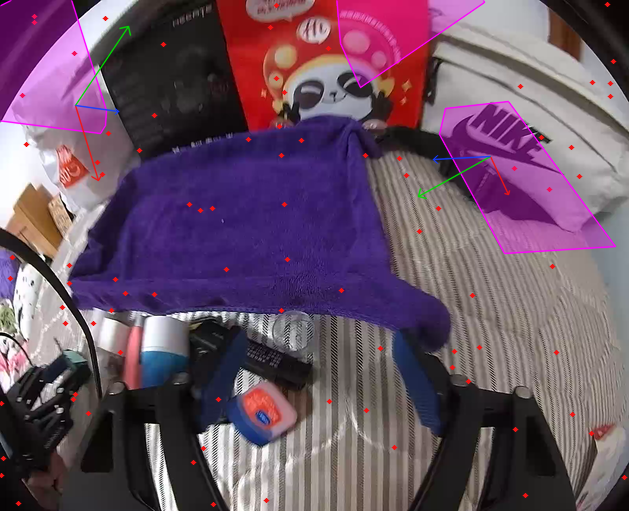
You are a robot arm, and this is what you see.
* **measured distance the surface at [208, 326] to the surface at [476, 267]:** 21.4 centimeters
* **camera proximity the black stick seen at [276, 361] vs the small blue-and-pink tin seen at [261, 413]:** the small blue-and-pink tin
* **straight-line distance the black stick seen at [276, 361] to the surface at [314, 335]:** 3.3 centimeters
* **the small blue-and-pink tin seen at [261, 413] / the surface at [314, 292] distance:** 7.9 centimeters
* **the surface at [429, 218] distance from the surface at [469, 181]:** 7.0 centimeters
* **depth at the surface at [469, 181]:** 20.4 centimeters
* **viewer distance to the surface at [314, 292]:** 14.0 centimeters
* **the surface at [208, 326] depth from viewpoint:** 15.0 centimeters
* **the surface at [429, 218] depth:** 20.6 centimeters
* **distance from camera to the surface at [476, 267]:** 17.4 centimeters
